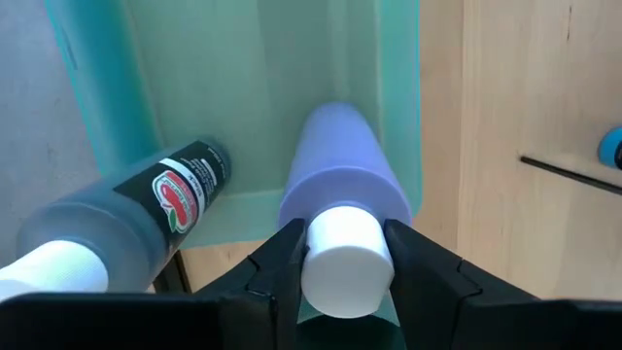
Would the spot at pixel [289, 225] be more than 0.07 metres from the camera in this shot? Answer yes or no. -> Yes.
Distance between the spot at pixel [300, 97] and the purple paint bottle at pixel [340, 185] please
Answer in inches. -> Roughly 5.5 inches.
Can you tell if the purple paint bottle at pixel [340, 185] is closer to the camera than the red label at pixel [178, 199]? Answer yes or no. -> Yes.
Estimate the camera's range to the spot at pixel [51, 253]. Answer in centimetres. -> Roughly 10.0 centimetres.
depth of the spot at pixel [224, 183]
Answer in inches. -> Roughly 9.0 inches.
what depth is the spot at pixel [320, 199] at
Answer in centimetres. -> Roughly 10.7 centimetres.
